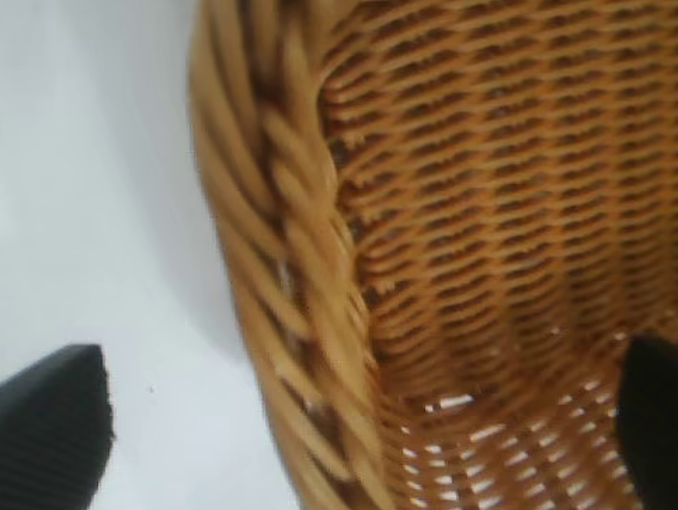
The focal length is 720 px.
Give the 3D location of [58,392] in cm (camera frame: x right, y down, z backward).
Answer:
(-4.0, 2.0, -10.7)

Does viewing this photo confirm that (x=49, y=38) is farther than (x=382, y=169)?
No

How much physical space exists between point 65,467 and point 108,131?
0.277ft

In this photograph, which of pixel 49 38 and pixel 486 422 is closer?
pixel 49 38

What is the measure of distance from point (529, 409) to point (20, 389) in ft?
0.54

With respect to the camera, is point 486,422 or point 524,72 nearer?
point 524,72

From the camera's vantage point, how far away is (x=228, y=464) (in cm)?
21.3

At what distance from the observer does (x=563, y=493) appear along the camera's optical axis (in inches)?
8.15

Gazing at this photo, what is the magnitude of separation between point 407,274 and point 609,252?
7.1cm

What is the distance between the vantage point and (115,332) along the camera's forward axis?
0.19m

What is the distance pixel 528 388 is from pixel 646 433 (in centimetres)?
11.9

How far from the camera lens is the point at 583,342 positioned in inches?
9.28

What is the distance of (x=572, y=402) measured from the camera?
0.23 metres

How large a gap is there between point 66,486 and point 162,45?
0.323 feet

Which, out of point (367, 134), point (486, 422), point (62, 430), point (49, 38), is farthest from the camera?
point (486, 422)

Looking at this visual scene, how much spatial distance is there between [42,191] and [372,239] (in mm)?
81

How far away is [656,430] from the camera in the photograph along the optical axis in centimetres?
11.0

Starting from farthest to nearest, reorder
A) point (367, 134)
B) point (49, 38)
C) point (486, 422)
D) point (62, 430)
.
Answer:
point (486, 422), point (367, 134), point (49, 38), point (62, 430)

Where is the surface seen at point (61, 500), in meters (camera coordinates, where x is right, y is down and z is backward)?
(-0.040, 0.036, -0.109)

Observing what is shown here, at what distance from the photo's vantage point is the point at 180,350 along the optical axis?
194mm

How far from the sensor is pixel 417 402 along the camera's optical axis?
22.2cm

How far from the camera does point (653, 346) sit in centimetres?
11.2

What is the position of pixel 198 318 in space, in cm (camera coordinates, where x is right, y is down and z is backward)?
(-3.7, 1.7, -19.3)
